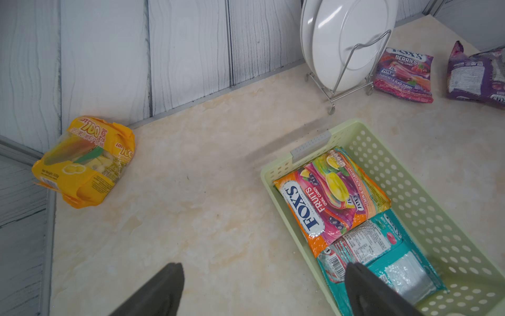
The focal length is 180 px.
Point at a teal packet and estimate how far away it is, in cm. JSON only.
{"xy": [379, 245], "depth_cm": 28.3}
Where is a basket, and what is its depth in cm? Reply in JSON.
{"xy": [449, 259], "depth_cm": 25.6}
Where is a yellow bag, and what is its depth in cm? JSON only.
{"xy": [79, 169], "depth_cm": 34.2}
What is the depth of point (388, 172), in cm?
29.8
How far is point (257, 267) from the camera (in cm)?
30.9
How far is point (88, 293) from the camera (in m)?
0.309
